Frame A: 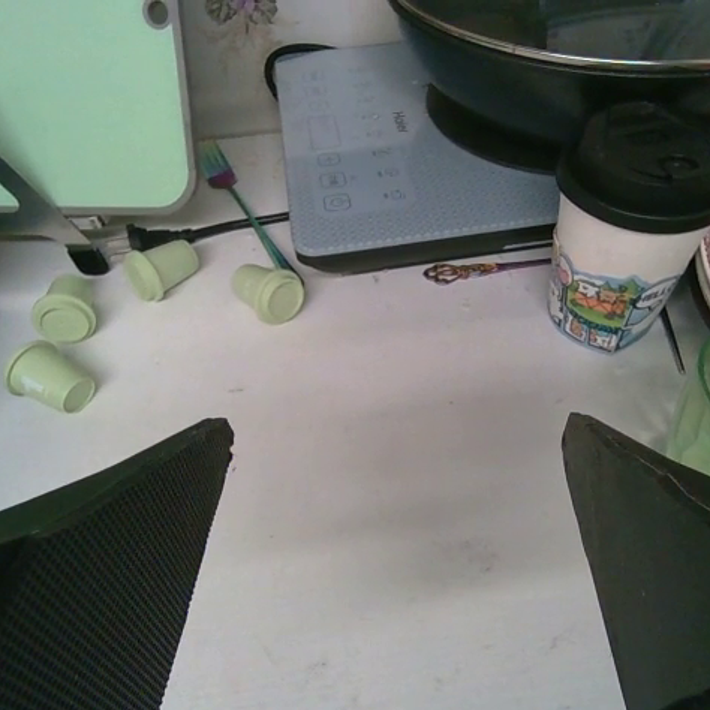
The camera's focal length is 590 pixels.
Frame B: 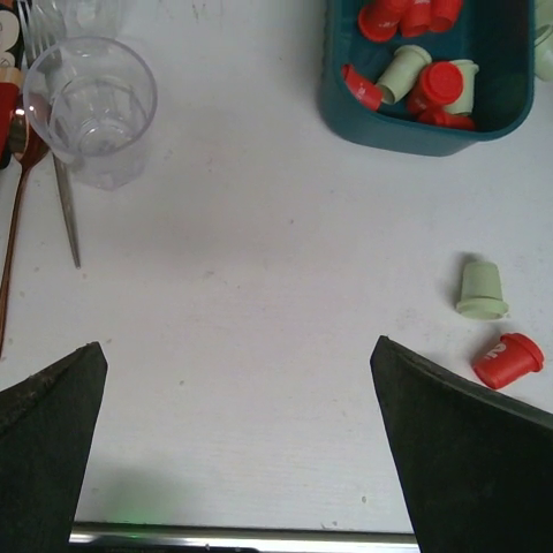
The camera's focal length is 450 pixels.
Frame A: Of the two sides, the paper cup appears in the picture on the left.
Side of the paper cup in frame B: right.
